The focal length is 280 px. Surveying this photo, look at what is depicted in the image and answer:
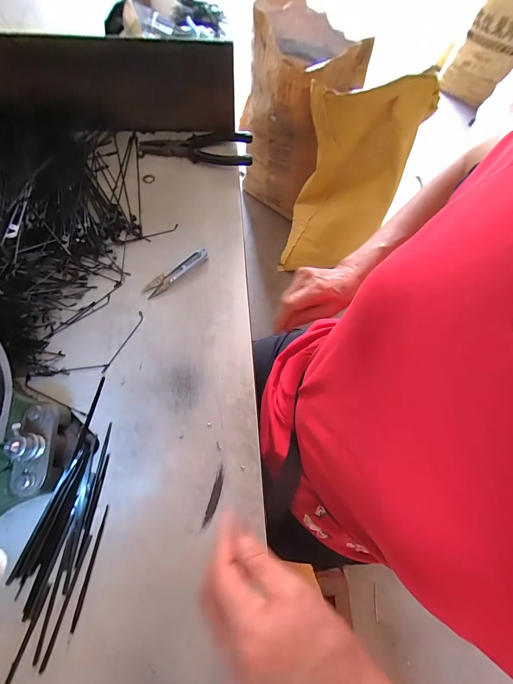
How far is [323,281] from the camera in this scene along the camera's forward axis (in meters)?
0.344

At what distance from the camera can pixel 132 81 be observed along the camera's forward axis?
41.7cm

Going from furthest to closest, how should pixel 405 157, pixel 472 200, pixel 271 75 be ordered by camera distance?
pixel 405 157 > pixel 271 75 > pixel 472 200

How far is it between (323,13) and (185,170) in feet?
3.195

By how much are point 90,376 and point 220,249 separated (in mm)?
239

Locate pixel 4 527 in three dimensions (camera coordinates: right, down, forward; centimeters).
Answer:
(-24.3, 17.9, 27.0)

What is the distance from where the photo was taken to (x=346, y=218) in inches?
40.60

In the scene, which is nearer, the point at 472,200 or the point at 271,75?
the point at 472,200

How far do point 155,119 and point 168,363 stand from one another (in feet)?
1.389

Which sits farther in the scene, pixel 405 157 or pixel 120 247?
pixel 405 157

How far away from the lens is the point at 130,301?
36.4 centimetres

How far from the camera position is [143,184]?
0.434m

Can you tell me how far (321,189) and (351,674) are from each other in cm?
116.3

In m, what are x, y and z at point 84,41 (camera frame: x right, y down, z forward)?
(-0.230, -0.401, 0.374)

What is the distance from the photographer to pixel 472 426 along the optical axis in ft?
0.540

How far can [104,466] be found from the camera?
0.294 metres

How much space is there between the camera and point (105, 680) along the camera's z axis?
23.6 centimetres

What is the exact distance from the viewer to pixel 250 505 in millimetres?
287

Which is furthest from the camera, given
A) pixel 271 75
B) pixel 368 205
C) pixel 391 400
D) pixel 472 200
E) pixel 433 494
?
pixel 368 205

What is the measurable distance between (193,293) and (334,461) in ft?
0.840

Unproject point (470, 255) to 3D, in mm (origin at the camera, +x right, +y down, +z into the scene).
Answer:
(145, -59, 190)

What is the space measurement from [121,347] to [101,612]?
25.3 centimetres

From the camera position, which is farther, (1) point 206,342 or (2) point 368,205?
(2) point 368,205
